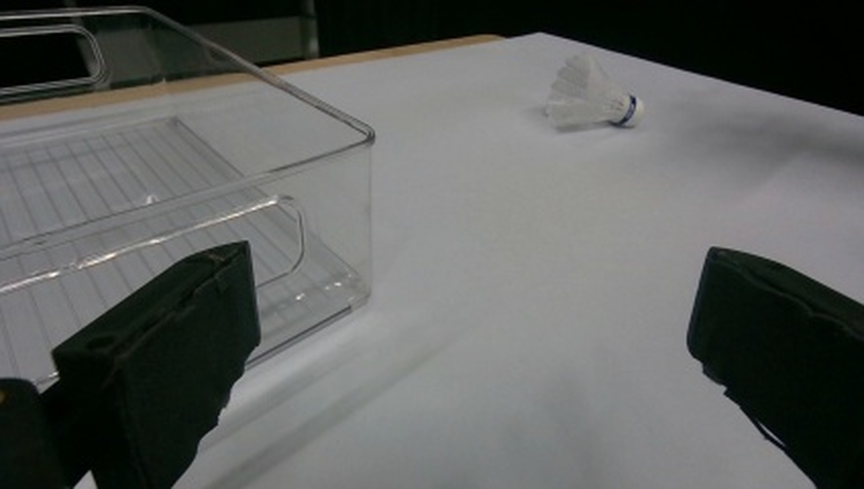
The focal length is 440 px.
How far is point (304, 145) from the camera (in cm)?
19.3
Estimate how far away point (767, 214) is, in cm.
29.1
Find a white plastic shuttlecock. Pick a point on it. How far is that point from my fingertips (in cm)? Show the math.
Where the fingertips would meet: pixel (469, 274), depth ≈ 11.4 cm
White plastic shuttlecock: pixel (589, 100), depth ≈ 36.2 cm
Ahead = object depth − fingertip depth = 36.2 − 11.4 = 24.8 cm
Right of the fingertips ≈ 12.0 cm
Down from the fingertips ≈ -12.6 cm
Straight-line distance = √(ahead² + right² + down²) = √(24.8² + 12.0² + (-12.6)²) = 30.3 cm
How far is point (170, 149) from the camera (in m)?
0.299
